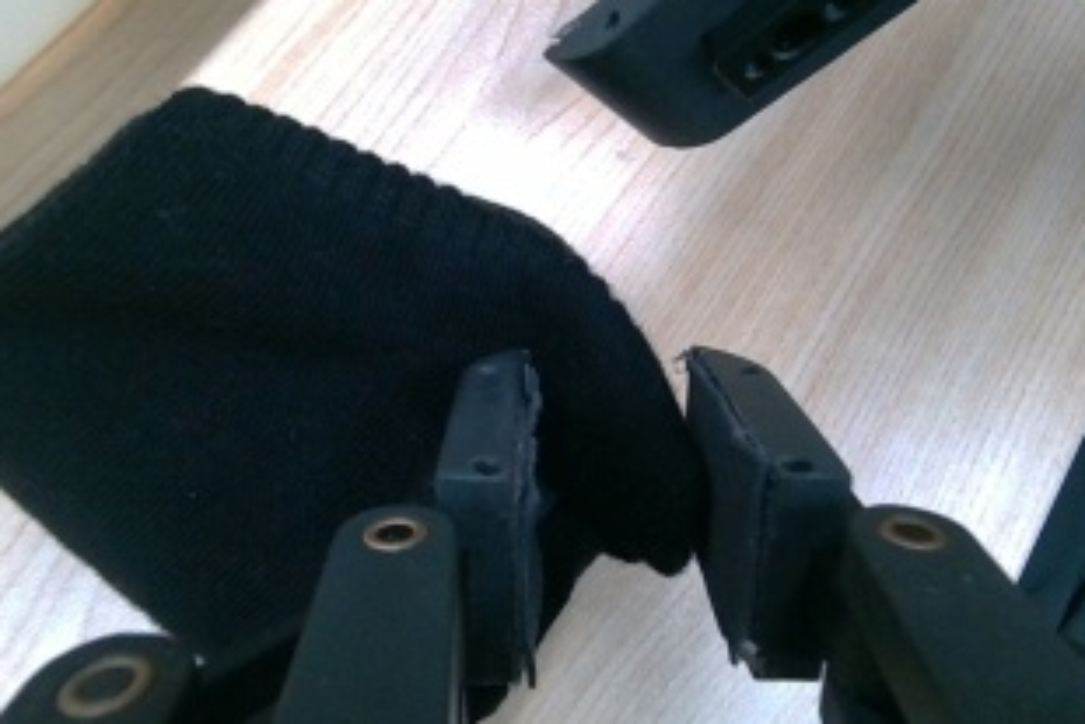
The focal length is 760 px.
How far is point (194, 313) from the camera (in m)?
0.084
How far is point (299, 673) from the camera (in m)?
0.054
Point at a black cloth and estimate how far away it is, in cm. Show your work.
Pixel: (183, 358)
Opposite edges: (138, 602), (500, 207)
Size in the image = √((500 − 138)² + (602 − 207)²) = 536 px
Physical size ≈ 6.2 cm
Depth = focal length × physical size / size in the image = 760 × 6.2 / 536 = 8.8 cm
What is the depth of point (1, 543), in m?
0.127
